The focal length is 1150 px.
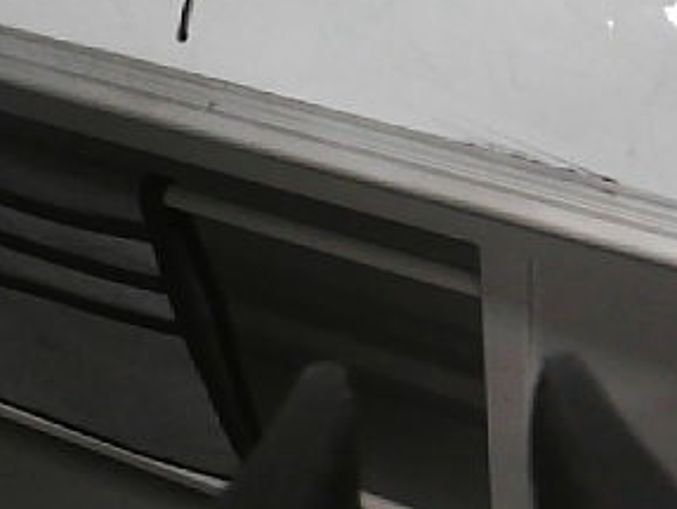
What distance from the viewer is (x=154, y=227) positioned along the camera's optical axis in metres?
0.53

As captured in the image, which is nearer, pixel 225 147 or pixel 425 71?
pixel 425 71

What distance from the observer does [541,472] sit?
0.356 feet

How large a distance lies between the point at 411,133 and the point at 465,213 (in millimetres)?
30

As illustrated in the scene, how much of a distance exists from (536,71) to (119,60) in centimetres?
14.3

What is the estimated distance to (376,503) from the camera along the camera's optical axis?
2.320ft

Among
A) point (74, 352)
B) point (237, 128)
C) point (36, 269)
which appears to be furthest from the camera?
point (74, 352)

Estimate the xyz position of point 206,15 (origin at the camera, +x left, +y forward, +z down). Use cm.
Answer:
(4.3, 37.2, -7.7)

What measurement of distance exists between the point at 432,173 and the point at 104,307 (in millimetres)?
299

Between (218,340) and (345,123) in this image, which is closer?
(345,123)

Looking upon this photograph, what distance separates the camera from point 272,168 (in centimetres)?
38.0

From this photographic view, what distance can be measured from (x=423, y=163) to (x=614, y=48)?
0.223ft

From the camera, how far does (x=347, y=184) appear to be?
1.200 feet

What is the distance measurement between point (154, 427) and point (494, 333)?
305mm

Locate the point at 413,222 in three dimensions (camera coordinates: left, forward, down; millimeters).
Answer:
(-25, 378, -10)

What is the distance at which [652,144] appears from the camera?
12.74 inches

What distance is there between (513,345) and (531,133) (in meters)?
0.16

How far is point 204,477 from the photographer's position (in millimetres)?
756

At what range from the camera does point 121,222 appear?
0.53m

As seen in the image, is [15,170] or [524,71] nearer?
[524,71]

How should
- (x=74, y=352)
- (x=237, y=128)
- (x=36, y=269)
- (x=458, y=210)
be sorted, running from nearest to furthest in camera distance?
(x=458, y=210) → (x=237, y=128) → (x=36, y=269) → (x=74, y=352)

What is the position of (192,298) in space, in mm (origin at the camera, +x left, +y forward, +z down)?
(70, 570, 20)

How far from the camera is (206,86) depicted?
14.84 inches
